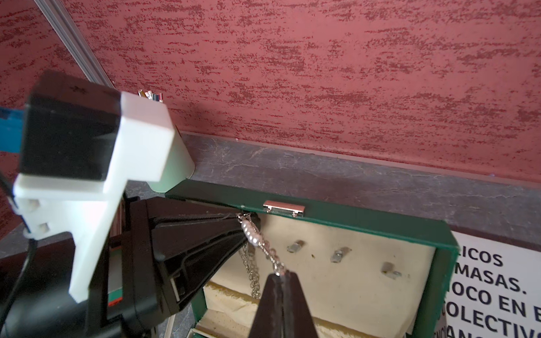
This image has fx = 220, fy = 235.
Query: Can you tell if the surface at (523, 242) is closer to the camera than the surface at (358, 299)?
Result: No.
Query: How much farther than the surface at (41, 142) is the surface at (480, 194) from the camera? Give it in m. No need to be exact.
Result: ~0.30 m.
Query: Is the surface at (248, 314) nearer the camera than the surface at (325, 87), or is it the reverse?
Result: The surface at (248, 314).
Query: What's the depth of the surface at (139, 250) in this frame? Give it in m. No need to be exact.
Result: ~0.13 m.
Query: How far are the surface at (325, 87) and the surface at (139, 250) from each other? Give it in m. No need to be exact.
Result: ~0.40 m.
